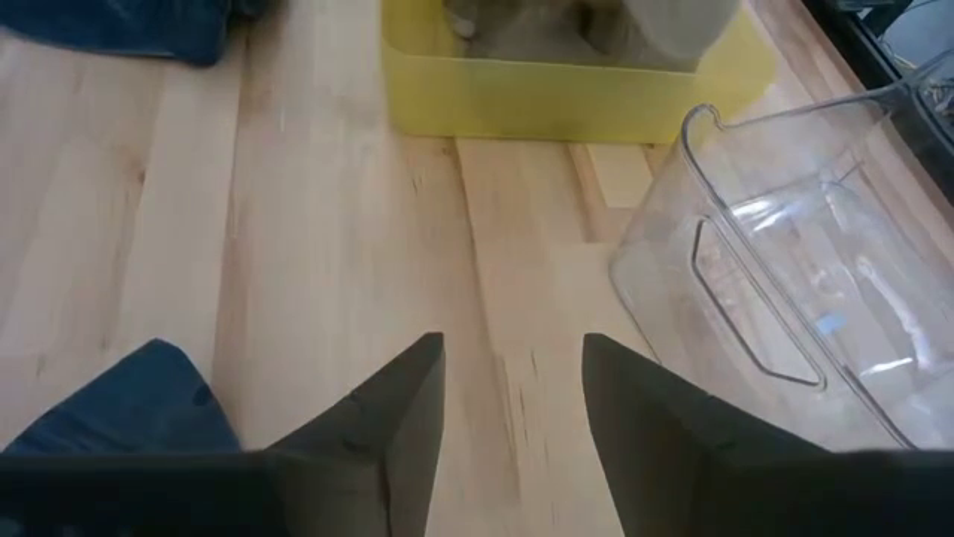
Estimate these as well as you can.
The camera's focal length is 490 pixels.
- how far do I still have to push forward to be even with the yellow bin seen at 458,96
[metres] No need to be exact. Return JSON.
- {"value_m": 0.20}
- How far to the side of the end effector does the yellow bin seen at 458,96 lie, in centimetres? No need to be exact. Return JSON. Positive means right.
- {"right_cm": -2}
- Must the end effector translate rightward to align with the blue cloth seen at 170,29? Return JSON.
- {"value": false}
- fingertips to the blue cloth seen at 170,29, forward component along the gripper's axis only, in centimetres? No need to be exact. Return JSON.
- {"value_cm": 24}
